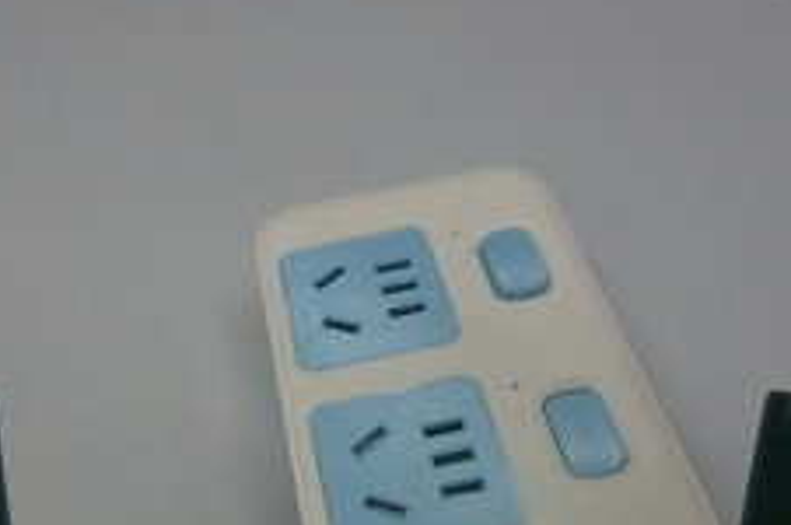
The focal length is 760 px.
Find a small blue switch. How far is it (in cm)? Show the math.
Pixel: (512, 257)
Edges: (486, 273), (539, 255)
Size in the image = √((539 − 486)² + (273 − 255)²) = 56 px
Real size ≈ 1.2 cm
Depth = focal length × real size ÷ size in the image = 760 × 1.2 ÷ 56 = 16.3 cm
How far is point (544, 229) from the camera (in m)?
0.17
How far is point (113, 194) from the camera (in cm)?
23.5
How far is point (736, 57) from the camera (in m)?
0.23
